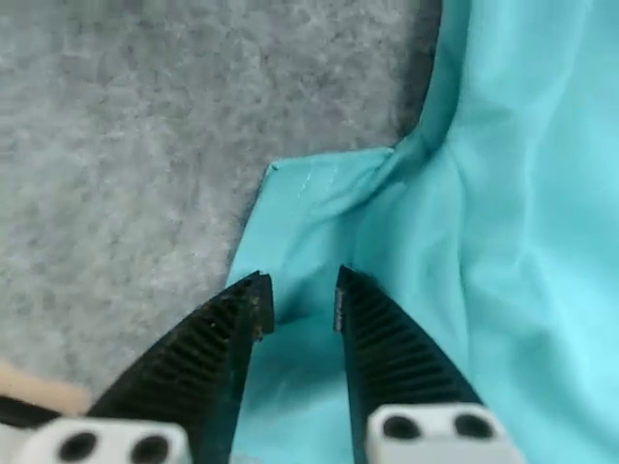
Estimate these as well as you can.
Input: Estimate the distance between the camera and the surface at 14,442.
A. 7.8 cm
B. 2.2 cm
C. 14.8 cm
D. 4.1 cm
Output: C
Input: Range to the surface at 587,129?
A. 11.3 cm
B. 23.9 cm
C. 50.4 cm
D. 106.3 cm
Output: A
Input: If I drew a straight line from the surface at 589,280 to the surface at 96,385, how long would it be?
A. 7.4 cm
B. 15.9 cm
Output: B
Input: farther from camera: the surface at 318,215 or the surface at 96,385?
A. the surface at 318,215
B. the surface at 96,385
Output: B
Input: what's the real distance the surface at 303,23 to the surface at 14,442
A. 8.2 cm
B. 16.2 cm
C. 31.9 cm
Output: B
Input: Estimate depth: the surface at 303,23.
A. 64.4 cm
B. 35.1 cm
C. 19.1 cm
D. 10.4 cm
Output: D
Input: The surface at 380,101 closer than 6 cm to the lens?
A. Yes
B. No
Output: B
